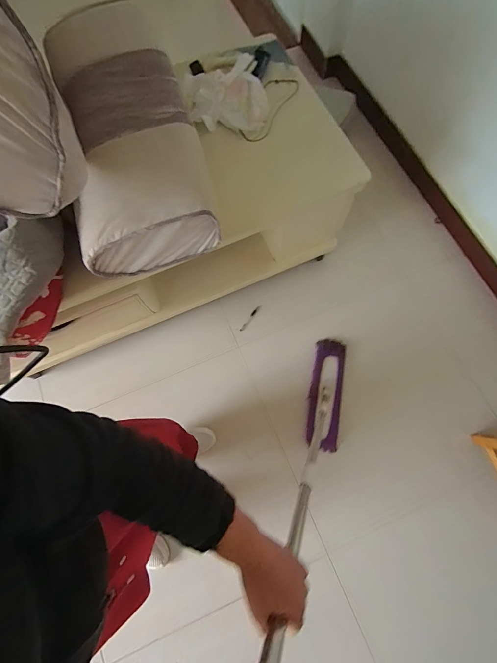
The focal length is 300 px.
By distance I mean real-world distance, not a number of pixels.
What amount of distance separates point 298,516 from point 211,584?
2.614 feet

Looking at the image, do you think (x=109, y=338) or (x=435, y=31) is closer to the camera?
(x=109, y=338)

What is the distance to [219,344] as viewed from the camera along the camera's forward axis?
1266 millimetres

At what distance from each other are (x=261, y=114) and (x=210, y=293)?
0.616 m

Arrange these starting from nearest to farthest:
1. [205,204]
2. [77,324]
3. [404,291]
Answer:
[205,204] → [77,324] → [404,291]

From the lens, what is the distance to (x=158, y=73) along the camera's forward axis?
2.487ft

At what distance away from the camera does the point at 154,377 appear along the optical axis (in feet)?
3.992

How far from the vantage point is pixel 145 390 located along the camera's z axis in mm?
1207

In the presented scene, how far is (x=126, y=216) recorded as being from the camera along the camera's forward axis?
65.6 centimetres

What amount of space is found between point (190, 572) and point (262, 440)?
518 mm

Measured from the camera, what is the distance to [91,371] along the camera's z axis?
1145 millimetres

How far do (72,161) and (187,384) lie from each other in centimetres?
88.8

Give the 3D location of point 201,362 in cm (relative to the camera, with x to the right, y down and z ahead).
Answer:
(-19.7, 12.8, 125.4)

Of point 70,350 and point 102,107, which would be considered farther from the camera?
point 70,350

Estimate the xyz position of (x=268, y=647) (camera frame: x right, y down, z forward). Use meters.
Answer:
(0.022, 0.346, 0.329)

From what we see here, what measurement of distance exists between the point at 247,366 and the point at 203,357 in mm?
189

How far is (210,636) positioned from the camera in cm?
104.7

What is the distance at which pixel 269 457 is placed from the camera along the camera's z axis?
3.774ft

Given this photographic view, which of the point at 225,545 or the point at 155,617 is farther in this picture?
the point at 155,617

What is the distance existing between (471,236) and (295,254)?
863 millimetres

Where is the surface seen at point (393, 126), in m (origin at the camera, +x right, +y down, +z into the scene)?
(0.709, -1.004, 1.473)

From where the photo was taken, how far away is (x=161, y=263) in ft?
2.629

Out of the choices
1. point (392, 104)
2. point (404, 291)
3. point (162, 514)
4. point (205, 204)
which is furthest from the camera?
point (392, 104)
